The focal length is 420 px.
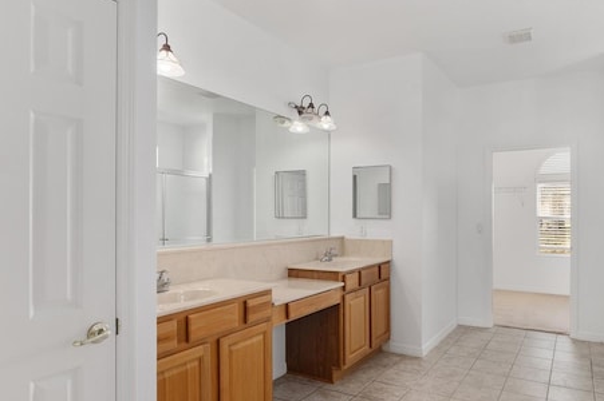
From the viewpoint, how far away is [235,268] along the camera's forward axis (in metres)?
3.04

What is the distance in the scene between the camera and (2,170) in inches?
50.9

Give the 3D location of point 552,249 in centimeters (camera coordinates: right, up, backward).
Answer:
(404, -79, -626)

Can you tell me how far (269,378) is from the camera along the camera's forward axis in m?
2.51

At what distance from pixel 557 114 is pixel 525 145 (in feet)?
1.45

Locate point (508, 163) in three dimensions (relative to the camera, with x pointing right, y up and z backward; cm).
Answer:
(352, 63, -675)

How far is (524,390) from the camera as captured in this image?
2.87m

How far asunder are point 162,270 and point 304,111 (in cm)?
192

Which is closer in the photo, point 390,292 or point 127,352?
point 127,352

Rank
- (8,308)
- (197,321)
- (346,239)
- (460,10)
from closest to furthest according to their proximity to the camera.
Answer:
1. (8,308)
2. (197,321)
3. (460,10)
4. (346,239)

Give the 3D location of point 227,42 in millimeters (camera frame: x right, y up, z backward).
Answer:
(-517, 1129, -3103)

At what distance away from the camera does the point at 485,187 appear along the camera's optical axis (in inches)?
181

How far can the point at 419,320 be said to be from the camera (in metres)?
3.72

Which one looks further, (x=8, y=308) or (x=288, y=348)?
(x=288, y=348)

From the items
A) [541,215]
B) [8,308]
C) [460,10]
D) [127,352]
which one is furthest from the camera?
[541,215]

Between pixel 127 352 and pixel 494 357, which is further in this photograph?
pixel 494 357

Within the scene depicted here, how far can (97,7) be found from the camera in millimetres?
1524

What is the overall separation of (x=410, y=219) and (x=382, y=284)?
65cm

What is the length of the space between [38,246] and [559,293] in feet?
22.6

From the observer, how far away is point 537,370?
10.6ft

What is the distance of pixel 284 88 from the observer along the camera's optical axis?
3679 millimetres

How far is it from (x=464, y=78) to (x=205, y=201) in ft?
10.3

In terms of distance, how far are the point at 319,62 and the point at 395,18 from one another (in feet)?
3.71
